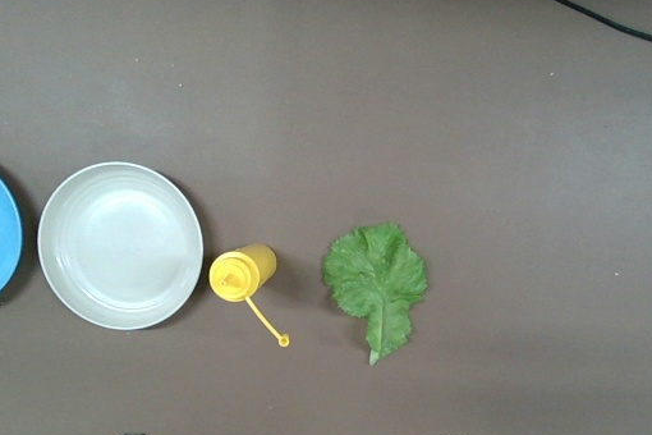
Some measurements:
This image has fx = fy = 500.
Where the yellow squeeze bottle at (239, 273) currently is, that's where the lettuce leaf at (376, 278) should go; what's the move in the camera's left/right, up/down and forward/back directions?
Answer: 13.7 cm left; 0.7 cm up; 13.5 cm back.
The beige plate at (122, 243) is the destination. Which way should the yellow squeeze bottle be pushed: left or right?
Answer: Left.
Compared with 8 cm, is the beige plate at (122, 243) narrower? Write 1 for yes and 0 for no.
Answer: 0
